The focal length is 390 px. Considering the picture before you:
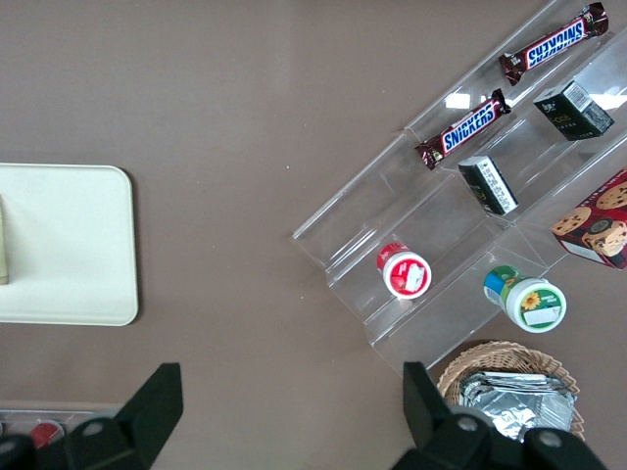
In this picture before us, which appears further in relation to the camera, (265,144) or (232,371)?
(232,371)

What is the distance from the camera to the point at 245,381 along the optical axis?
644mm

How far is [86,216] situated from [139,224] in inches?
3.22

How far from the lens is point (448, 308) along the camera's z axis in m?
0.525

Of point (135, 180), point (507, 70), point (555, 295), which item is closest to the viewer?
point (555, 295)

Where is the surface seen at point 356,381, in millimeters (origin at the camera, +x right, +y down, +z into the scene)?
(60, 245, 637)

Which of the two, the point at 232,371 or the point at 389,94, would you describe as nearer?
the point at 389,94

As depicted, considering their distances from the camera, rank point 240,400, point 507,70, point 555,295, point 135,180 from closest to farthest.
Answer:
point 555,295, point 507,70, point 135,180, point 240,400

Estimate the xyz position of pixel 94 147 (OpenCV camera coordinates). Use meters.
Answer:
(-0.337, -0.127, 0.586)

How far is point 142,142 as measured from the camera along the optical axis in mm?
582

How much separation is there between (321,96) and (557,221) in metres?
0.355

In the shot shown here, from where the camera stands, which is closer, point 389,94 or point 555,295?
point 555,295

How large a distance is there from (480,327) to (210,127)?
1.636ft

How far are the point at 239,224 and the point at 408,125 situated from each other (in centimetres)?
29.2

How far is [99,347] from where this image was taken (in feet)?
2.110

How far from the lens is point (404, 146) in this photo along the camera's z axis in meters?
0.573

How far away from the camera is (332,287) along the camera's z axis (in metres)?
0.606

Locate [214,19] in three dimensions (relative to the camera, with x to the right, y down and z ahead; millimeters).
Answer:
(-148, -300, 551)

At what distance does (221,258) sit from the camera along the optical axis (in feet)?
1.991

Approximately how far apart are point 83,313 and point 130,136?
0.970 ft

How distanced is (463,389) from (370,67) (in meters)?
0.501

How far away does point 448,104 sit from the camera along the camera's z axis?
22.10 inches

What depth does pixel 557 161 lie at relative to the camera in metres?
0.567
